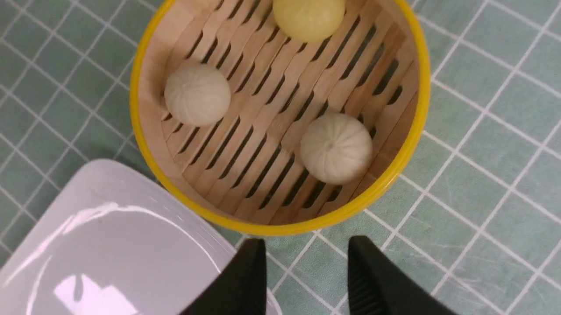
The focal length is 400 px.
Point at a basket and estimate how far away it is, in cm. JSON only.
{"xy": [412, 131], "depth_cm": 26.5}
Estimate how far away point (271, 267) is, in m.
0.334
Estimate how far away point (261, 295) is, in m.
0.106
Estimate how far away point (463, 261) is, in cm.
30.4
